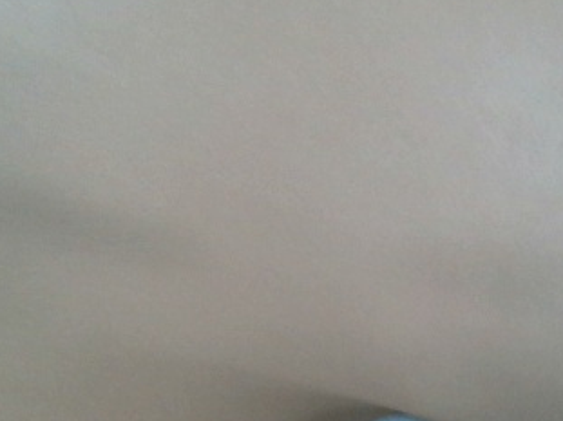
Need depth of pixel 346,199 from the camera. Use a full sentence.
Looking through the camera, pixel 346,199 is about 420 mm away.
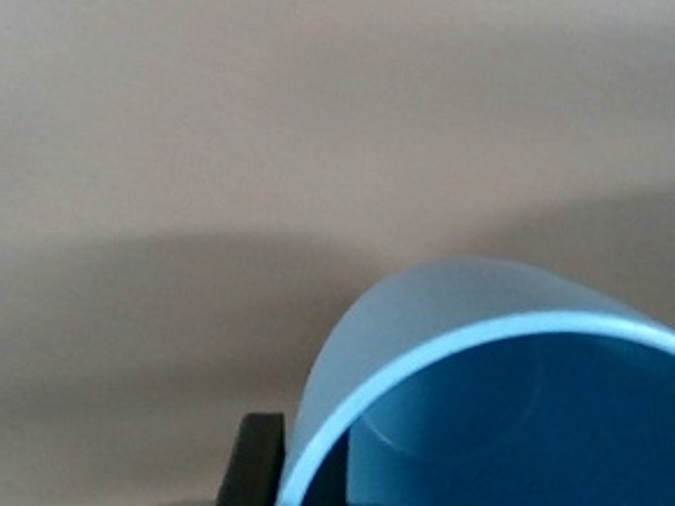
Need depth of pixel 488,456 from the camera. Use a full sentence.
Looking through the camera, pixel 488,456 is about 240 mm away.
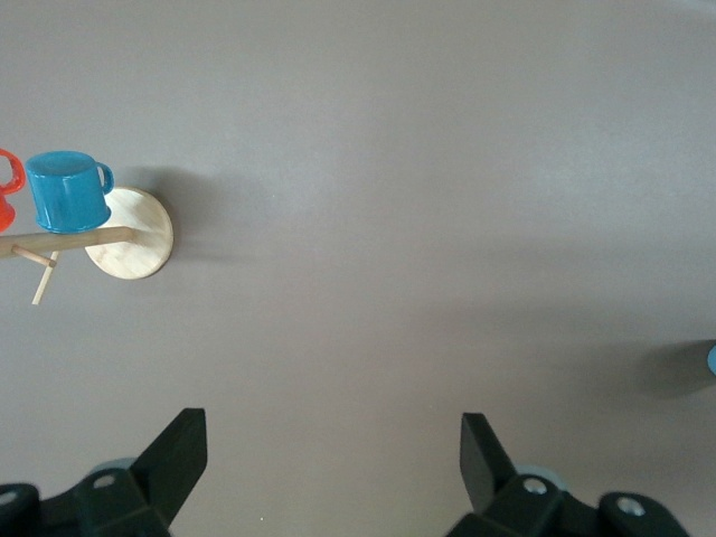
Need depth of pixel 201,467 from the camera. Use a full sentence.
Looking through the camera, pixel 201,467 is about 149 mm away.
